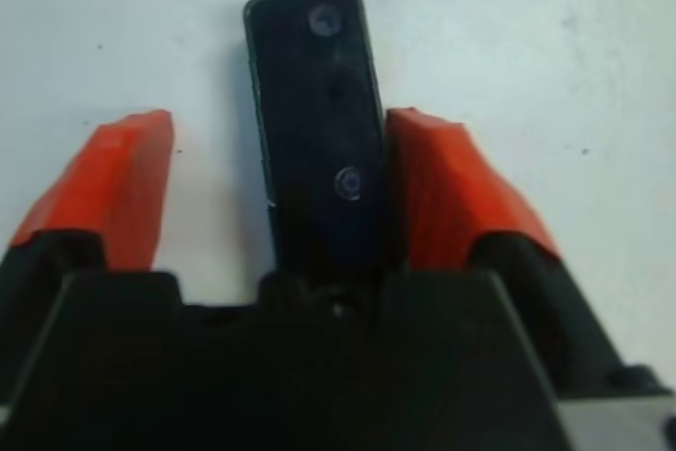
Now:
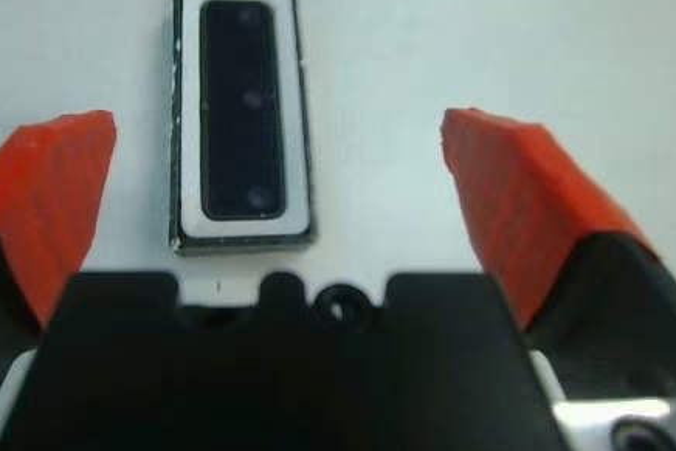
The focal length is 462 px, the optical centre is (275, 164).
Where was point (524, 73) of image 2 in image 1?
out of view
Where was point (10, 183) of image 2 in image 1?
on the gripper
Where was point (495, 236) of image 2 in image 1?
on the gripper
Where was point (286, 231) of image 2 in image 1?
out of view
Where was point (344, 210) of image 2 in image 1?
out of view
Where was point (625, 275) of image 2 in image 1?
on the gripper
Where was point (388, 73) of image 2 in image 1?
out of view
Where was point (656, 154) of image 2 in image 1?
out of view
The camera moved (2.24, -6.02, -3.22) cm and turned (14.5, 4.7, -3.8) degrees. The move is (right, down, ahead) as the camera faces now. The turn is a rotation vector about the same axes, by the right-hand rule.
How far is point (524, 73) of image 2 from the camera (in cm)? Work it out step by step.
In image 1: out of view, so can't triangulate
Estimated depth ≈ 20.7 cm
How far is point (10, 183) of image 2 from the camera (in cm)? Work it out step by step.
In image 1: it moves with the camera, so can't triangulate
Estimated depth ≈ 8.0 cm
